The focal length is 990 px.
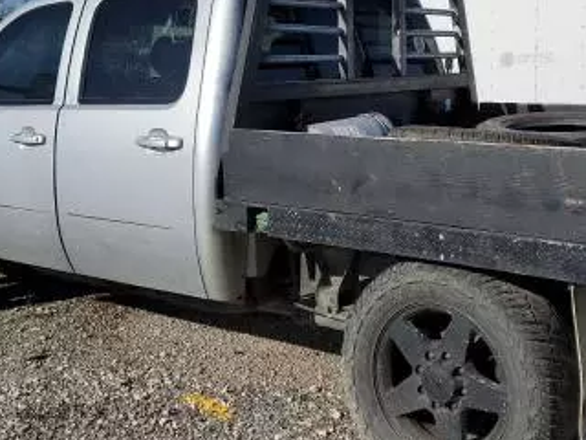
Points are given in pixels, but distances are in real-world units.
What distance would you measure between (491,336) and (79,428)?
6.72 feet

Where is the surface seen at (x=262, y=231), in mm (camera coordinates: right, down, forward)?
(-124, 48, 4156)

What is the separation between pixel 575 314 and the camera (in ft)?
10.8

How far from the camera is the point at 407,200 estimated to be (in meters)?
3.58

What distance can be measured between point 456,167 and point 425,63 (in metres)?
2.54

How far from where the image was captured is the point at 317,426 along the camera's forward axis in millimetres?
4422

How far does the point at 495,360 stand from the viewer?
3501mm

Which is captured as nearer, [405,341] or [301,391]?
[405,341]

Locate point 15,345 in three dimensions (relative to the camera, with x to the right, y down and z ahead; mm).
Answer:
(-1576, 711, 5837)

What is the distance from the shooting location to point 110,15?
506 cm

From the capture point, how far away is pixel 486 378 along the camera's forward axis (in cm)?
357

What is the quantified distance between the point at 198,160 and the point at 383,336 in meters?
1.17

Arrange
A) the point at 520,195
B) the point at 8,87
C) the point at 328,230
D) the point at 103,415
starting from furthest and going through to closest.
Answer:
1. the point at 8,87
2. the point at 103,415
3. the point at 328,230
4. the point at 520,195

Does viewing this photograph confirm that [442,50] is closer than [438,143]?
No

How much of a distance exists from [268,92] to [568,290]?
1707 millimetres

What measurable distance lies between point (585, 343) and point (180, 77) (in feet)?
7.20

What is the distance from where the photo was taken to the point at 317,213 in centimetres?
389

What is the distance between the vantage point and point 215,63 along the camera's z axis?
14.3 ft

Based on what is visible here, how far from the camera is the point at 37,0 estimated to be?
5546mm

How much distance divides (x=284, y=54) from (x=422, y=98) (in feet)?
3.87

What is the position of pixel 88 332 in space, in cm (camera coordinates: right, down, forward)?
(-120, 66, 603)

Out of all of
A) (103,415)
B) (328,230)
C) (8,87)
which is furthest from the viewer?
(8,87)

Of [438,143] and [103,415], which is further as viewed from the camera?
[103,415]
